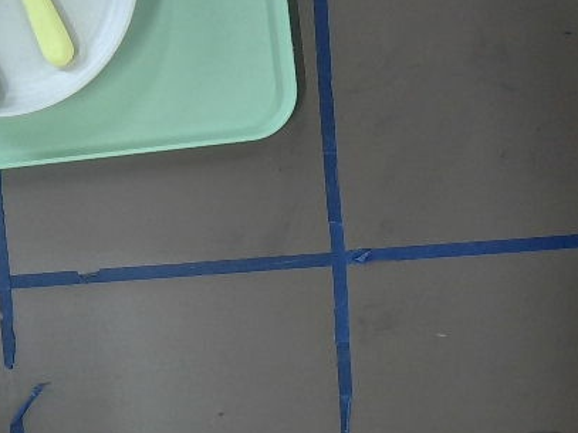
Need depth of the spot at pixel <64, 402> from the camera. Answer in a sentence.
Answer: The z-distance from the camera to the spot at pixel <64, 402> is 19.1 inches.
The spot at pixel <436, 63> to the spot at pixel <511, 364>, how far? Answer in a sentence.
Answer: Taking depth into account, the spot at pixel <436, 63> and the spot at pixel <511, 364> are 9.0 inches apart.
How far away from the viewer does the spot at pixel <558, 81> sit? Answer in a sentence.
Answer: The distance between the camera and the spot at pixel <558, 81> comes out to 18.9 inches.
